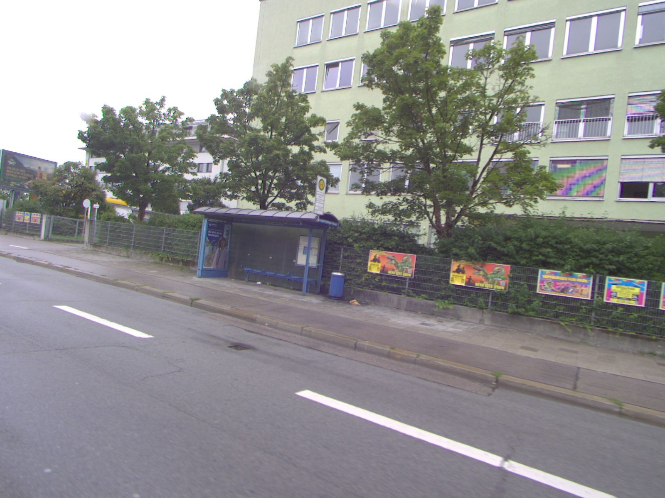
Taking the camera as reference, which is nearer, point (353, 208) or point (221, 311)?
point (221, 311)

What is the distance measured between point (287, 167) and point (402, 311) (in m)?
7.41

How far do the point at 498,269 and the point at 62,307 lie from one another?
10382 millimetres

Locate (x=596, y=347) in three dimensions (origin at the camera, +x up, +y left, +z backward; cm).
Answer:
(-227, -632, -972)

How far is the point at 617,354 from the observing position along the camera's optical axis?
9218 mm

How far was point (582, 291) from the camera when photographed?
10.3 m

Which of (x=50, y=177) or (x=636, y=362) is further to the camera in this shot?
(x=50, y=177)

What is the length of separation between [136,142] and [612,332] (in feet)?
66.0

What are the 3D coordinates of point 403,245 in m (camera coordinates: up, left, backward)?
(0.10, -2.31, -13.37)

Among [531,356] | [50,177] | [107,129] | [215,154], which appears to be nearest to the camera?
[531,356]

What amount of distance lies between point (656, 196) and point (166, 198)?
24951 millimetres

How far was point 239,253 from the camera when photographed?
16.8m

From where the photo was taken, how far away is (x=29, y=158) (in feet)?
108

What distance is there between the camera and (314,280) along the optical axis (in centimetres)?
1393

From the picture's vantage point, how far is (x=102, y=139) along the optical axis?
19.3 meters

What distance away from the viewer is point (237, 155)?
58.9 feet

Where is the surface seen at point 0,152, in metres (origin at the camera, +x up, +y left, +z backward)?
(7.05, 25.20, -31.50)

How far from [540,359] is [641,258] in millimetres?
4380

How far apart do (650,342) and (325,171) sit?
535 inches

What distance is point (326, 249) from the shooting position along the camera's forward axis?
48.2ft

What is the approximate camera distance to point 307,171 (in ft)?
53.0

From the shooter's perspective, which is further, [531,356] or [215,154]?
[215,154]

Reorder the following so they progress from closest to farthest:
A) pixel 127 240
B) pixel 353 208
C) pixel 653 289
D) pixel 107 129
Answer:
pixel 653 289, pixel 107 129, pixel 127 240, pixel 353 208
